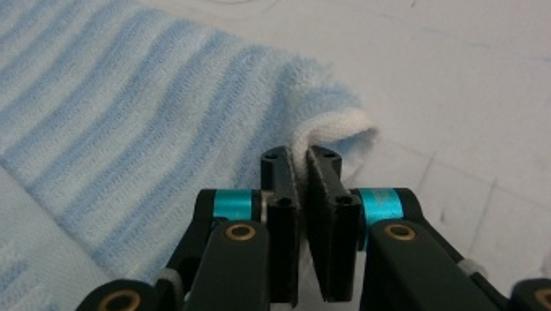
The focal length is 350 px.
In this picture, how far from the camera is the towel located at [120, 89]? Approx. 14.2 centimetres.
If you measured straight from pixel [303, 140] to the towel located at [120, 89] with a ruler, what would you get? Approx. 8.7 centimetres.
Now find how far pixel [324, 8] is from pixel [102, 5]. Approx. 10.8 centimetres.
